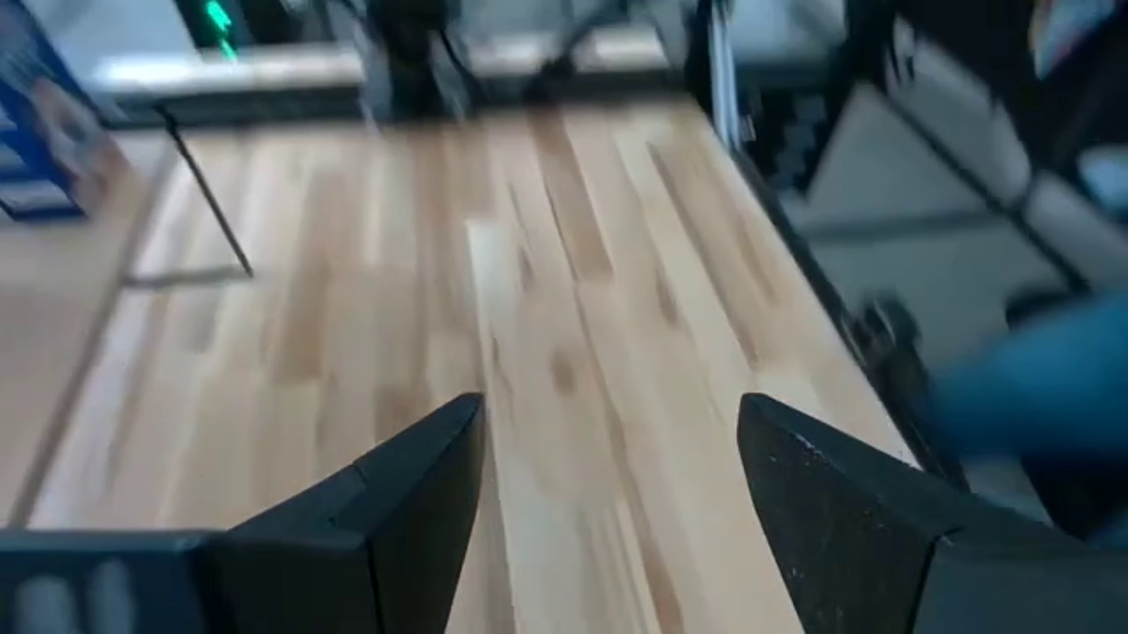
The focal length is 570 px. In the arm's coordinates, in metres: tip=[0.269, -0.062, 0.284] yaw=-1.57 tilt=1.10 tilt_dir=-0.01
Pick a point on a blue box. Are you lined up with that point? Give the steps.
Blue box: at (60, 157)
Spot straight below the gripper: below the image
Error right in the image ≈ -0.305 m
Error up in the image ≈ 0.234 m
Image right, in the arm's axes = (cos(yaw), sin(yaw)) = (cos(-1.57), sin(-1.57)) = (0.001, -1.000)
Image up, in the arm's axes = (-sin(yaw), cos(yaw)) = (1.000, 0.001)
Move = error right × image right + error up × image up = -0.305 × (0.001, -1.000) + 0.234 × (1.000, 0.001) = (0.234, 0.305) m
New position = tip + move = (0.269, -0.062) + (0.234, 0.305) = (0.503, 0.243) m
Length of the move = √(0.234² + 0.305²) = 0.384 m
Lined up (within 0.02 m)? 0.384 ≥ 0.02, so no
